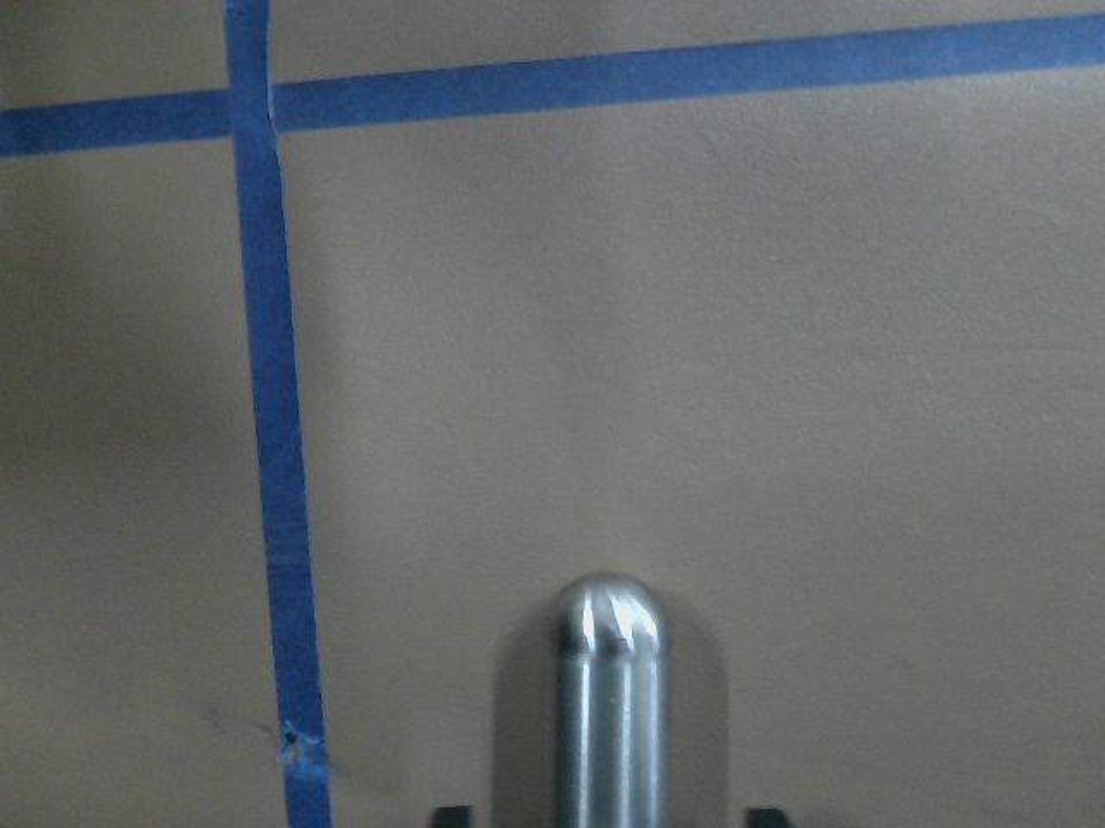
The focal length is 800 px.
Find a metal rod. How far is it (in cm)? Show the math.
Pixel: (612, 630)
Endpoints: (558, 701), (667, 701)
Size in pixels = 667 - 558 = 109 px
Physical size ~ 2.2 cm
Distance from the camera = focal length * physical size / size in pixels = 800 * 2.2 / 109 = 16.1 cm
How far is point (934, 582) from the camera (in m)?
0.16
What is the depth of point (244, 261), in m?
0.16
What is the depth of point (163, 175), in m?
0.16
